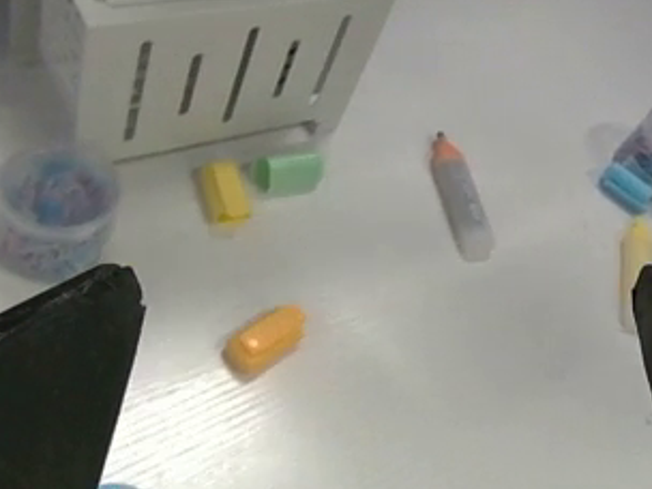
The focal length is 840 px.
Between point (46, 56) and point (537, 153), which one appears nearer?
point (46, 56)

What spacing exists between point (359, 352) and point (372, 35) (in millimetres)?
193

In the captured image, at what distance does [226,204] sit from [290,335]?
0.297 feet

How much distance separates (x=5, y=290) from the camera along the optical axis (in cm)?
45.7

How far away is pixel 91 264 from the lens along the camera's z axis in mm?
468

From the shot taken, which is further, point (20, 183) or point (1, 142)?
point (1, 142)

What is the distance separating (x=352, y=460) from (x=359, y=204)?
174mm

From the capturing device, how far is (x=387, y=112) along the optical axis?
618 mm

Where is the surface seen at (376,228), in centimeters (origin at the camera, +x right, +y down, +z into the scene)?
(3.4, -1.1, 55.3)

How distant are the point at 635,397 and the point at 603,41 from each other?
372 mm

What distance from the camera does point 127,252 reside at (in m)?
0.490

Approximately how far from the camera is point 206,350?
1.545ft

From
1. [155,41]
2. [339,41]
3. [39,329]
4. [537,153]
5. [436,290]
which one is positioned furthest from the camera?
[537,153]

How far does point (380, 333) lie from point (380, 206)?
0.096 m

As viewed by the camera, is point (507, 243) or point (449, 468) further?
point (507, 243)

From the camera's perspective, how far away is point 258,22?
0.455 m

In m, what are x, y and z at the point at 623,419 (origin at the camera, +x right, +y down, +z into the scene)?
(0.191, 0.112, 0.528)

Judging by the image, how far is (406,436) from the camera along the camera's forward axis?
478 millimetres

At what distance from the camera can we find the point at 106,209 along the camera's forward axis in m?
0.447

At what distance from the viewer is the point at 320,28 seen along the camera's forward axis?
1.594ft

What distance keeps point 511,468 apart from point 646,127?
0.975ft

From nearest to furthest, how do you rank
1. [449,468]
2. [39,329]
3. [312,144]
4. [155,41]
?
[39,329] → [155,41] → [449,468] → [312,144]

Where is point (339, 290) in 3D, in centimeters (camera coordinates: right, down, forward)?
(1.0, 2.8, 51.9)
